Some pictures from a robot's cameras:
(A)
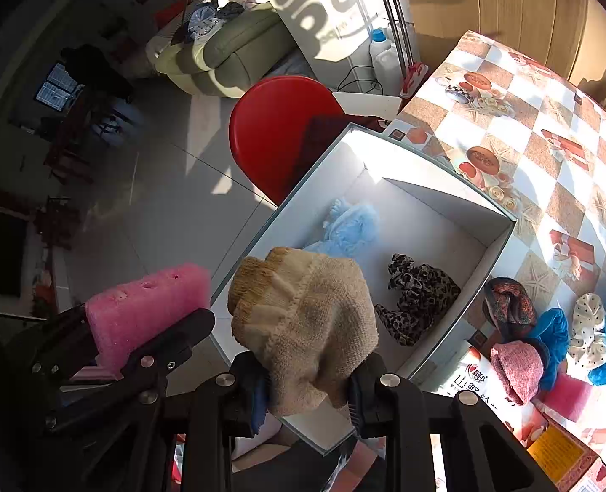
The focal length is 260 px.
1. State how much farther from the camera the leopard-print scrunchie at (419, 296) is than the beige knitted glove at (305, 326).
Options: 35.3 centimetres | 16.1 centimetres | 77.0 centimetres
16.1 centimetres
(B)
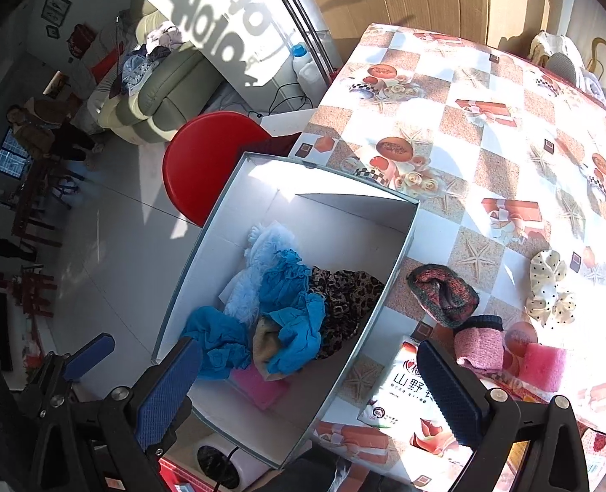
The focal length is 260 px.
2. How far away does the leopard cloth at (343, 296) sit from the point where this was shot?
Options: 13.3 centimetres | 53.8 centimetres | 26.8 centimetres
26.8 centimetres
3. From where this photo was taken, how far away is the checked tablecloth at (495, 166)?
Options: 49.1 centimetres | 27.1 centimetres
27.1 centimetres
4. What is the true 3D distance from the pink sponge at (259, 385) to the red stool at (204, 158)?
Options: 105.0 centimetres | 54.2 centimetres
54.2 centimetres
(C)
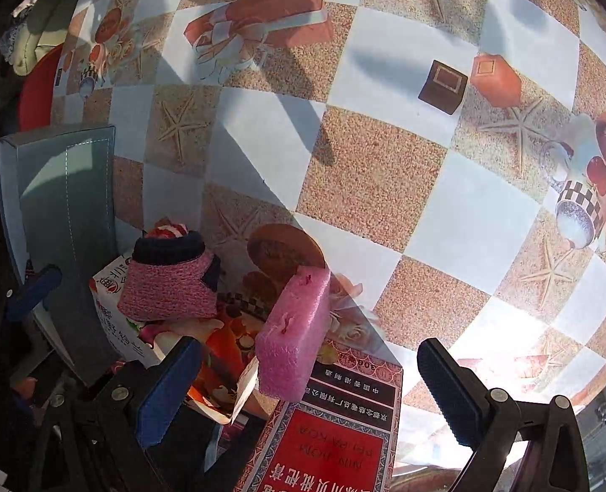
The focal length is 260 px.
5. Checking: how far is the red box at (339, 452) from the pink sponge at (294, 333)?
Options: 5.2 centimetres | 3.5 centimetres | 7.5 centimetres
7.5 centimetres
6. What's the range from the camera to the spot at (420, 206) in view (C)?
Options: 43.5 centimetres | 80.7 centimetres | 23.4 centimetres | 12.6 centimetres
12.6 centimetres
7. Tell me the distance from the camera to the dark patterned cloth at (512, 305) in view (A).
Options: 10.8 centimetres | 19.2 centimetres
19.2 centimetres
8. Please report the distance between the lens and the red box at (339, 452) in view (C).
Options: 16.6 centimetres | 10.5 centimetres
10.5 centimetres
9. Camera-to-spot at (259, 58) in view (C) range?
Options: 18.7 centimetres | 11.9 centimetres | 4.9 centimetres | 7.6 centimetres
11.9 centimetres
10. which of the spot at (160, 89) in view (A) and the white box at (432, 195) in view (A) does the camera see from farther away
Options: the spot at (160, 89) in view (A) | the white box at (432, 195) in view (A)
the spot at (160, 89) in view (A)
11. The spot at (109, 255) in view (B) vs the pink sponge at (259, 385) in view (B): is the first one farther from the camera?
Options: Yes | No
Yes
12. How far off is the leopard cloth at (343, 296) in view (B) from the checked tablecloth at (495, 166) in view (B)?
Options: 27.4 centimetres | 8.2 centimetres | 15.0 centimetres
27.4 centimetres
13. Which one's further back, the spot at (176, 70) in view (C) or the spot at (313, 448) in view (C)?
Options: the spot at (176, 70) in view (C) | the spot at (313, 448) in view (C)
the spot at (176, 70) in view (C)
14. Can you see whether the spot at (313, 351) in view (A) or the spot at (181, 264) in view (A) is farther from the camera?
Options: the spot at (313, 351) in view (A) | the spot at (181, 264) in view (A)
the spot at (181, 264) in view (A)
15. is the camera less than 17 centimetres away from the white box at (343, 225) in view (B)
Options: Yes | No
No
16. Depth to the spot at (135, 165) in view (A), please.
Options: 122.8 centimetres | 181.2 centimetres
181.2 centimetres
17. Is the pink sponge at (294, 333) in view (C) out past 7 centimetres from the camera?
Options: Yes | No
Yes
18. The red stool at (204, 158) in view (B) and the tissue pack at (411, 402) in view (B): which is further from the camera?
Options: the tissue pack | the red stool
the red stool
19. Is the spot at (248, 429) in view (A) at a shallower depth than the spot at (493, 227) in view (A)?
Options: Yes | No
Yes
